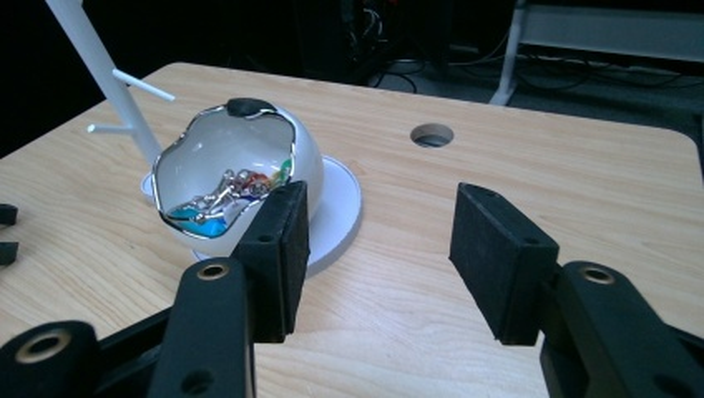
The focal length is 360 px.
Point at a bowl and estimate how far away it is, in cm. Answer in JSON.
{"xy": [244, 151], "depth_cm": 33.4}
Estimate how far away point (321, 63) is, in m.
1.666
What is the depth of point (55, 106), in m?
0.941
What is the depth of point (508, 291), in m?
0.076
